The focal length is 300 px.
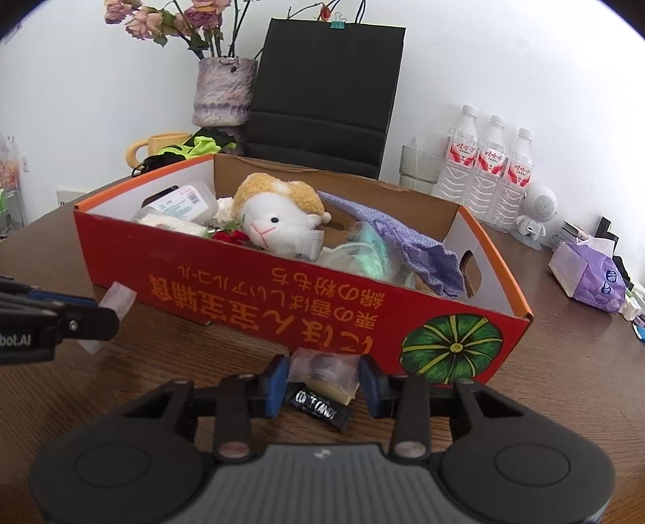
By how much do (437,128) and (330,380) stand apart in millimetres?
560

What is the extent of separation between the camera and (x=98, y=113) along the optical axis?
625 mm

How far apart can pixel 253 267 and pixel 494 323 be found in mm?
131

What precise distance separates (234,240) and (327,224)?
0.493ft

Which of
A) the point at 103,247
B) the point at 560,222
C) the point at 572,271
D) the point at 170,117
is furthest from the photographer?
the point at 170,117

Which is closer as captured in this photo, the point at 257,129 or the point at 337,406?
the point at 337,406

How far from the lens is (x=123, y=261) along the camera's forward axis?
0.587 ft

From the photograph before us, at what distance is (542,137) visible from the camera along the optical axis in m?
0.44

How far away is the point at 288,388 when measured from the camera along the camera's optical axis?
158 mm

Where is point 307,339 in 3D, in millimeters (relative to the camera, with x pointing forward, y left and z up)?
(177, 10, -29)

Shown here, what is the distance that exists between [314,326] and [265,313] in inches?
1.17

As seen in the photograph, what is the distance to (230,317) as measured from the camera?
0.18 meters

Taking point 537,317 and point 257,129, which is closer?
point 537,317

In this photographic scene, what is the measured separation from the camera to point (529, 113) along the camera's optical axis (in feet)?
1.41

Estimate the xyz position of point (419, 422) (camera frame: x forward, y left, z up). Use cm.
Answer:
(6.7, -2.3, -3.2)

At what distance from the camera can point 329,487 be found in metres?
0.05

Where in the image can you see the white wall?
[503, 60]

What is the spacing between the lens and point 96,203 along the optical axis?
0.621ft
